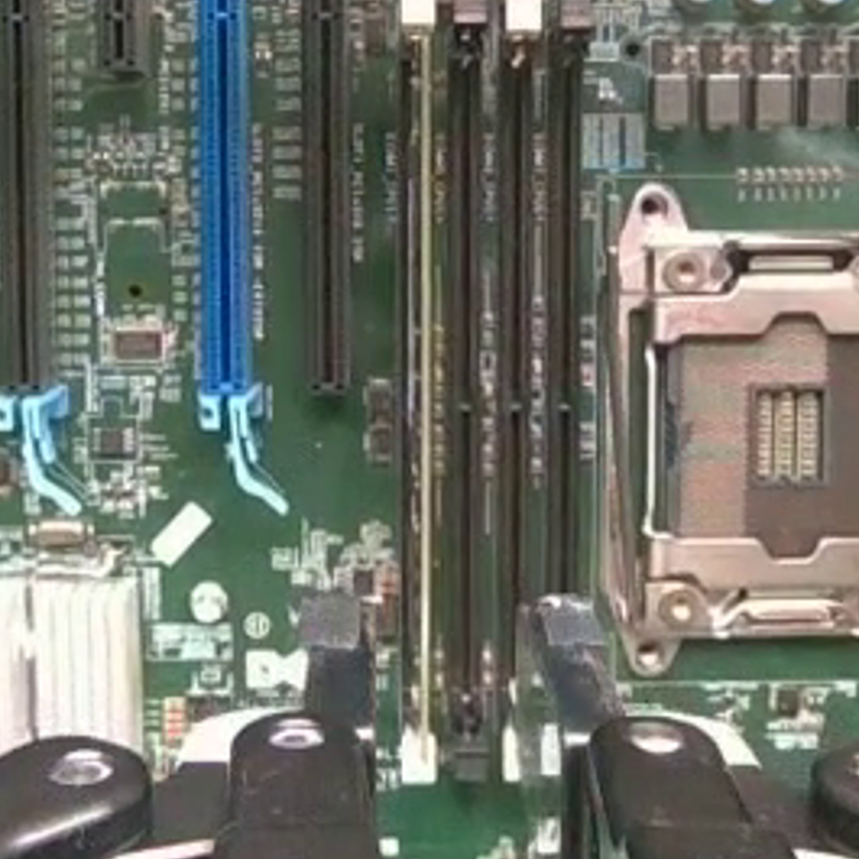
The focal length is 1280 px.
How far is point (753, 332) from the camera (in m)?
0.262
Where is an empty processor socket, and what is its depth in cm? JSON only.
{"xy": [789, 423], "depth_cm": 26.8}
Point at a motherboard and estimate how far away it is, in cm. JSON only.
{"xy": [121, 264], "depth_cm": 26.8}
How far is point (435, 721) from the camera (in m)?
0.267
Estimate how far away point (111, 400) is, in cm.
26.9
